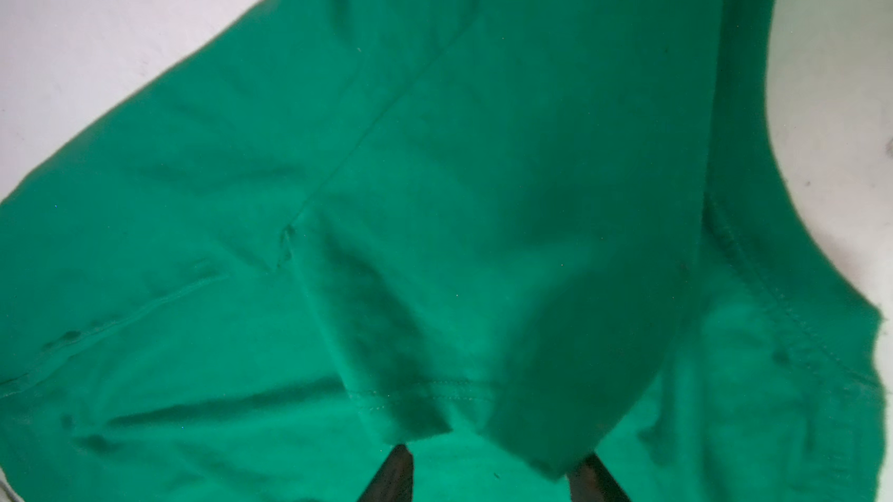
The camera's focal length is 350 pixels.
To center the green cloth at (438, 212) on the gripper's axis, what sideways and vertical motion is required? left: 0.7in, up: 1.6in
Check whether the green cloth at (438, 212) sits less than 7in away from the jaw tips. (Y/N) Y
